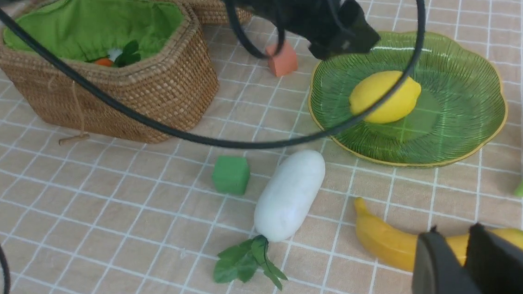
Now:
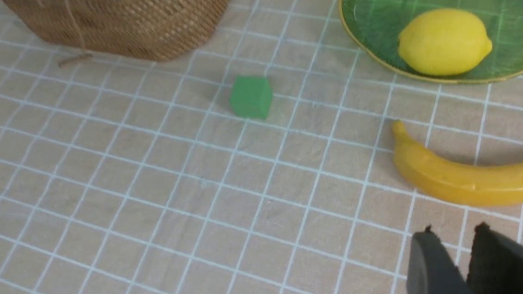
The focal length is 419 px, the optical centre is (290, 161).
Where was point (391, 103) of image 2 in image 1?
[354, 183]
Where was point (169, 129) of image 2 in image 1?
[154, 203]
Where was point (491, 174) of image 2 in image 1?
hidden
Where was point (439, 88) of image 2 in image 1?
[394, 172]
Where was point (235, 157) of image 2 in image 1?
[214, 229]
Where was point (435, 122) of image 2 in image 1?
[391, 200]
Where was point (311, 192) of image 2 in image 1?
[283, 261]
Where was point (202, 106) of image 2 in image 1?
[186, 182]
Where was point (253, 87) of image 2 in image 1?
[234, 166]
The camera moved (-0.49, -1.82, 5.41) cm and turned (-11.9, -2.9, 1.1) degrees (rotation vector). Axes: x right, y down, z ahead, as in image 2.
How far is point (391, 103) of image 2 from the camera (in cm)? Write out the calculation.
In image 1: (354, 183)
Lens distortion: small
Without the rotation = (354, 183) rotated by (11.9, 2.9, -1.1) degrees = (376, 94)
Disparity in x = 376 - 391 = -15 px
Pixels from centre = 376 - 290 = 86 px
Depth = (focal length × move right - pixels from centre × move ahead) / disparity = (419 × (-0.49) - 86 × 5.41) / (-15) = (-205.31 - 465.26) / (-15) = -670.57 / (-15) = 44.7 cm
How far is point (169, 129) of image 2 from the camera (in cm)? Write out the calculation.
In image 1: (154, 203)
Lens distortion: small
Without the rotation = (154, 203) rotated by (11.9, 2.9, -1.1) degrees = (177, 118)
Disparity in y = 118 - 129 = -11 px
Pixels from centre = 118 - 161 = -43 px
Depth = (focal length × move down - pixels from centre × move ahead) / disparity = (419 × (-1.82) - (-43) × 5.41) / (-11) = (-762.58 - (-232.63)) / (-11) = -529.95 / (-11) = 48.2 cm
